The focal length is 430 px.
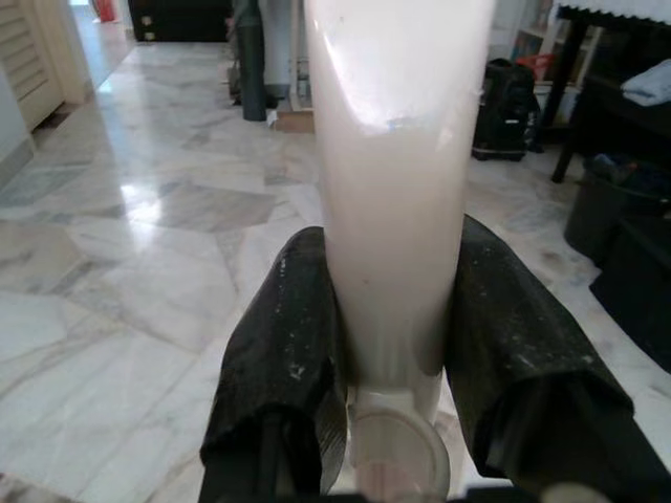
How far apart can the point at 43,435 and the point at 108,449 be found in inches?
5.53

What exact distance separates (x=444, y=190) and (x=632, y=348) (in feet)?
4.40

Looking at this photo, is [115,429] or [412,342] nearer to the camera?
[412,342]

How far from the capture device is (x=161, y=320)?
43.73 inches

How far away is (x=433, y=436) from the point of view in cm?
6.9

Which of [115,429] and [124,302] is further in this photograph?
[124,302]

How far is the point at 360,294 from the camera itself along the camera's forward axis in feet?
0.21

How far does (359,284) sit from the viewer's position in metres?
0.06

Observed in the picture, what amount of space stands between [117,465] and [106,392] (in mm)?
173

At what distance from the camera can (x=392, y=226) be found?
6.0cm

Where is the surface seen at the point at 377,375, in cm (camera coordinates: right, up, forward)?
(0.7, -2.1, 7.0)

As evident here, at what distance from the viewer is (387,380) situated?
71 mm

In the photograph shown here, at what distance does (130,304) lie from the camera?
115.1cm

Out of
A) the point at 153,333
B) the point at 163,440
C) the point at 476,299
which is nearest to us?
the point at 476,299

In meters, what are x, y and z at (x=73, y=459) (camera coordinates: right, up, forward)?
(-0.519, -0.419, 0.828)

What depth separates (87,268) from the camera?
126.3 cm

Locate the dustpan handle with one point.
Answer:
(397, 189)

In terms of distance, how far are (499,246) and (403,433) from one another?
3.4cm
